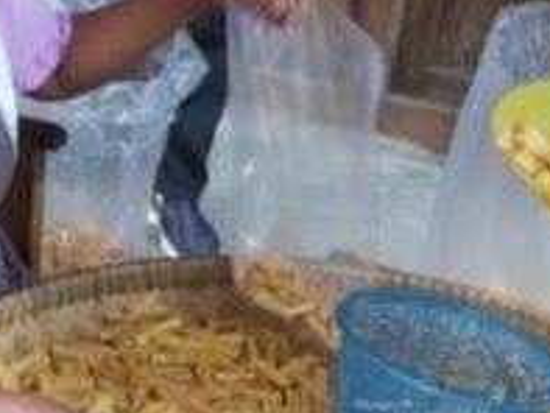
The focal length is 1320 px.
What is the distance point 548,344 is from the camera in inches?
50.8

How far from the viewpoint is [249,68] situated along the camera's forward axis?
4.91 feet

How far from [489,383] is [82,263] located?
43.9 inches

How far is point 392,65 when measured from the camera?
10.7 feet

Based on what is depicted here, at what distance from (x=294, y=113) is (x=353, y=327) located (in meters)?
0.38

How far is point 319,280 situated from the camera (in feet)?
4.63

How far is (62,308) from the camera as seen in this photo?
1311 millimetres

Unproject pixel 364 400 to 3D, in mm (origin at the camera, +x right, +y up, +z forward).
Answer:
(74, -163, 1117)

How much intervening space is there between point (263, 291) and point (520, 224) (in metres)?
0.61

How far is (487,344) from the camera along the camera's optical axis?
4.01 feet

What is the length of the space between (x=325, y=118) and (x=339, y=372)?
1.37 ft

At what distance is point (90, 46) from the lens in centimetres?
159

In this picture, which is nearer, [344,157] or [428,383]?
[428,383]

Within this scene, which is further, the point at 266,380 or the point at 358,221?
the point at 358,221

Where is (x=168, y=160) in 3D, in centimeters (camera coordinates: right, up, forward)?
(-21, 9, 263)

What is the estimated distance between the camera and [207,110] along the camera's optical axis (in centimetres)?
261

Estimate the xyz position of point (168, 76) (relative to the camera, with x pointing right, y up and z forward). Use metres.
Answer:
(-0.18, 0.22, 2.26)

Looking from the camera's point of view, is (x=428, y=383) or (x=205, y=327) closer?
(x=428, y=383)

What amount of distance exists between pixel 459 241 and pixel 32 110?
0.69 meters

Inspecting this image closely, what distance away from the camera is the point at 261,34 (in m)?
1.49

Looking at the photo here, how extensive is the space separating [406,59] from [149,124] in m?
1.19
